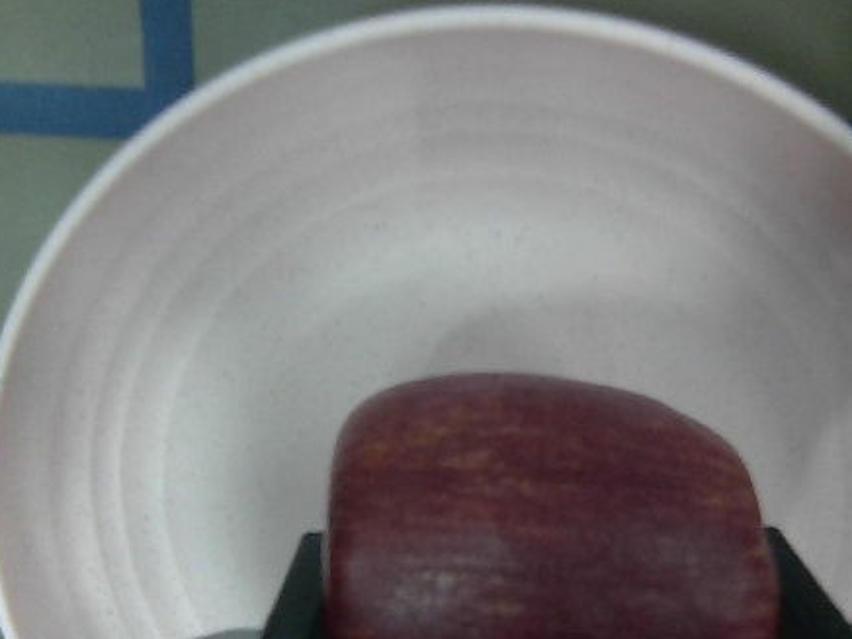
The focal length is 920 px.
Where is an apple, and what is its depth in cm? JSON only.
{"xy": [550, 581], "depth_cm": 11.3}
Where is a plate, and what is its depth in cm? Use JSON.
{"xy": [415, 194], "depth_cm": 17.1}
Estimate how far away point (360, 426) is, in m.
0.134
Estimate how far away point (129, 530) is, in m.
0.194
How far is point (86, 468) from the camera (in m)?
0.186
